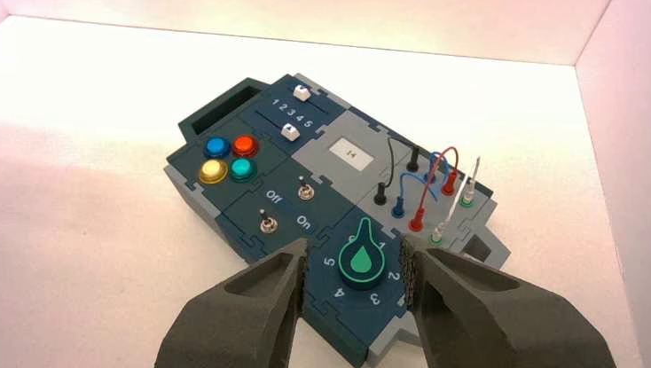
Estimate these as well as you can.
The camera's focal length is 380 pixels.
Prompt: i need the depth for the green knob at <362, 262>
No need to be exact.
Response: Depth: 35 cm.

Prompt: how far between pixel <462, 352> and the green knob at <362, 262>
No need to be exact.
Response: That's roughly 25 cm.

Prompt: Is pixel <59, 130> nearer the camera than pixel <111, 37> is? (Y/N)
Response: Y

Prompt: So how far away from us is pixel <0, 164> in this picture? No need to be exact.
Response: I'd say 58 cm.

